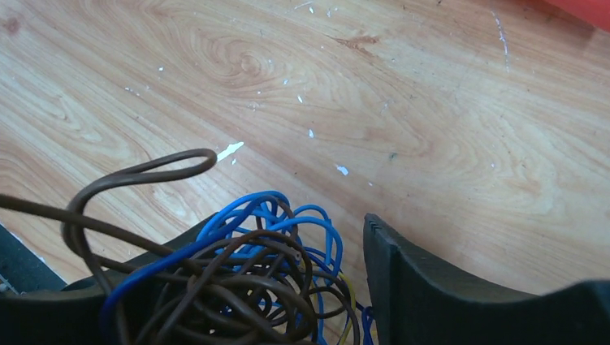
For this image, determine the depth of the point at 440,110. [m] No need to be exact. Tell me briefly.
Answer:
The distance from the camera to the point at 440,110 is 0.17 m.
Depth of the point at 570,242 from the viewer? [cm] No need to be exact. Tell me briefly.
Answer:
The camera is separated from the point at 570,242 by 15 cm.
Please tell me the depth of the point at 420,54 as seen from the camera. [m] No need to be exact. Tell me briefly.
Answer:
The point at 420,54 sits 0.18 m from the camera.
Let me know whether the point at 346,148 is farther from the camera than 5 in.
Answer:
Yes.
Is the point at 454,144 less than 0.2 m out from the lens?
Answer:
Yes.
